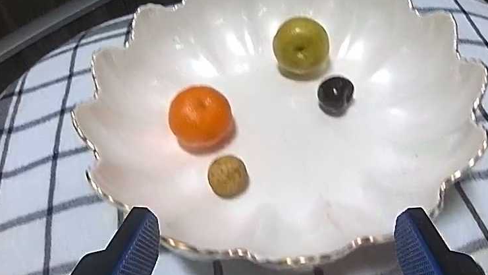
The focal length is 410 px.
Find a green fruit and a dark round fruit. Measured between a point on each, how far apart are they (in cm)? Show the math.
Green fruit: at (299, 46), depth ~ 32.2 cm
Dark round fruit: at (336, 95), depth ~ 30.2 cm
Difference in the image plane ~ 4.8 cm
Depth difference = 32.2 - 30.2 = 2.0 cm
Total distance = sqrt(difference in the image plane**2 + depth difference**2) = sqrt(4.8**2 + 2.0**2) = 5.2 cm
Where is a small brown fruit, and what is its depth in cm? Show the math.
Location: (227, 176)
Edge pixels: (219, 156), (236, 196)
Span in pixels = sqrt((236 - 219)**2 + (196 - 156)**2) = 43 px
Real span ~ 2.8 cm
Distance = focal length * real span / span in pixels = 410 * 2.8 / 43 = 26.7 cm
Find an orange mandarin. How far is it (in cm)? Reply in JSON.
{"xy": [201, 117], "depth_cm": 27.8}
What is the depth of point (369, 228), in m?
0.227
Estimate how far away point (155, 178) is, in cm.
26.5
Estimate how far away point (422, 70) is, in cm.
30.8
